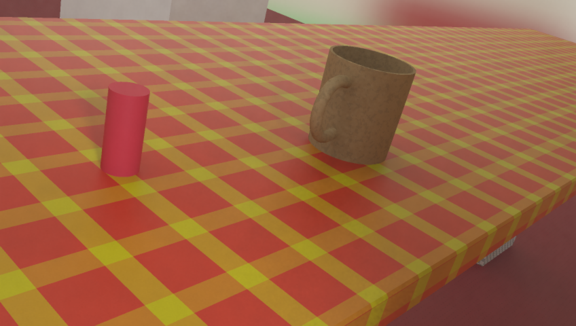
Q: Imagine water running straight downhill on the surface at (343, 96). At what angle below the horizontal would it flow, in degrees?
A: 89
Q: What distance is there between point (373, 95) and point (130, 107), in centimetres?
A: 20.2
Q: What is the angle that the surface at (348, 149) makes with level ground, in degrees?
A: 89
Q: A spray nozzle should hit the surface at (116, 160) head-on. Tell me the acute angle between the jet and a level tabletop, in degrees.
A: 0
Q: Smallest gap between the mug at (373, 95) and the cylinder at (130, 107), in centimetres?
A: 13.2
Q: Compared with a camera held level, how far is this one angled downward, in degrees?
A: 24
